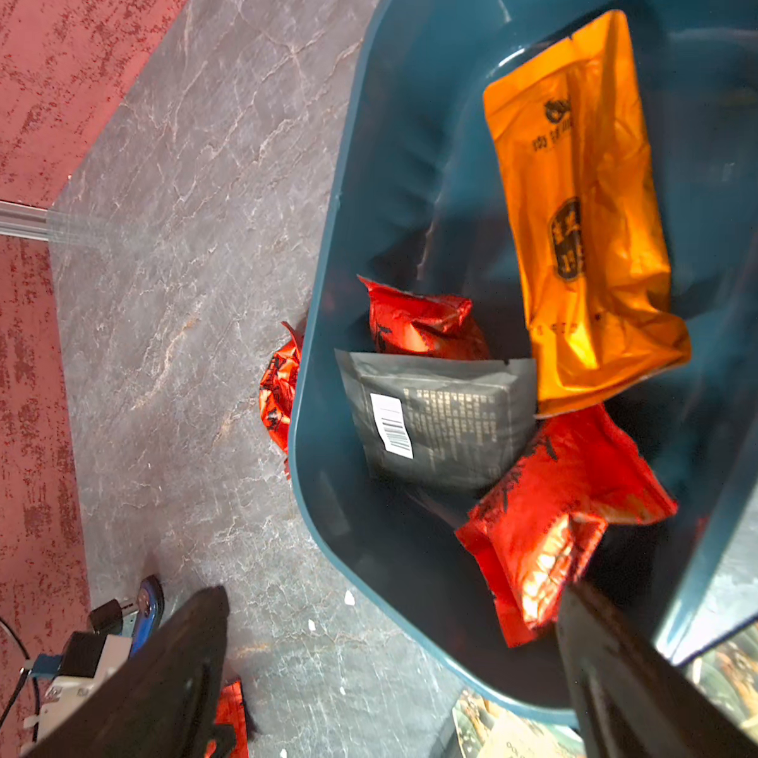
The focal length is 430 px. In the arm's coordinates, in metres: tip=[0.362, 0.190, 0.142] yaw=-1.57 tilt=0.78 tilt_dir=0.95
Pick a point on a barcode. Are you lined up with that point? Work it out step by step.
Barcode: pixel (389, 409)
Where the gripper would land if lowered vertically: (525, 513)
Error right in the picture ≈ -0.067 m
Error up in the picture ≈ 0.030 m
Picture right, in the arm's axes = (cos(yaw), sin(yaw)) = (cos(-1.57), sin(-1.57)) = (0.001, -1.000)
Picture up, in the arm's axes = (-sin(yaw), cos(yaw)) = (1.000, 0.001)
Move = error right × picture right + error up × picture up = -0.067 × (0.001, -1.000) + 0.030 × (1.000, 0.001) = (0.030, 0.067) m
Target = tip + move = (0.362, 0.190) + (0.030, 0.067) = (0.392, 0.257) m
Length of the move = √(0.030² + 0.067²) = 0.073 m
Lined up (within 0.02 m)? 0.073 ≥ 0.02, so no
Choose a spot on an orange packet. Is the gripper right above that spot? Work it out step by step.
Orange packet: pixel (566, 114)
Where the gripper would land if lowered vertically: (525, 513)
Error right in the picture ≈ 0.007 m
Error up in the picture ≈ 0.136 m
Picture right, in the arm's axes = (cos(yaw), sin(yaw)) = (cos(-1.57), sin(-1.57)) = (0.001, -1.000)
Picture up, in the arm's axes = (-sin(yaw), cos(yaw)) = (1.000, 0.001)
Move = error right × picture right + error up × picture up = 0.007 × (0.001, -1.000) + 0.136 × (1.000, 0.001) = (0.136, -0.007) m
Target = tip + move = (0.362, 0.190) + (0.136, -0.007) = (0.498, 0.183) m
Length of the move = √(0.136² + (-0.007)²) = 0.136 m
Lined up (within 0.02 m)? 0.136 ≥ 0.02, so no
